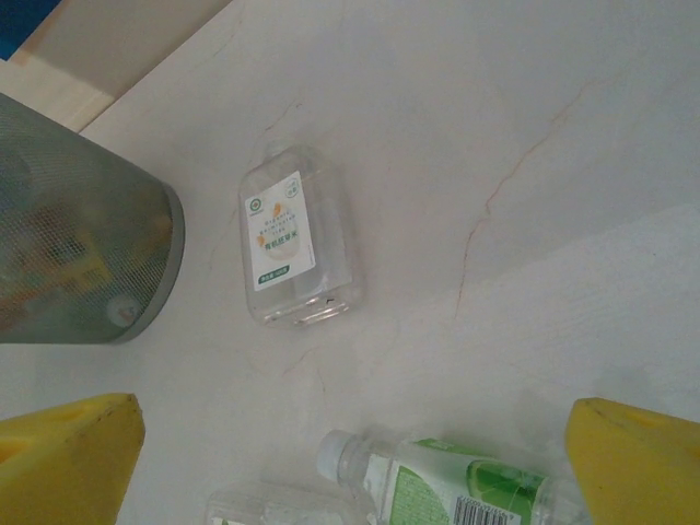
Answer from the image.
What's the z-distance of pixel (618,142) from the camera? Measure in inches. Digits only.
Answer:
11.0
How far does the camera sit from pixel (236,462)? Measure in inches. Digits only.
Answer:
14.7
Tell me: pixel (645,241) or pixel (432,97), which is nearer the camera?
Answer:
pixel (645,241)
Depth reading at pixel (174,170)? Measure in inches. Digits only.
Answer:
20.9
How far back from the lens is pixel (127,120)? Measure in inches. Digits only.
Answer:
24.5
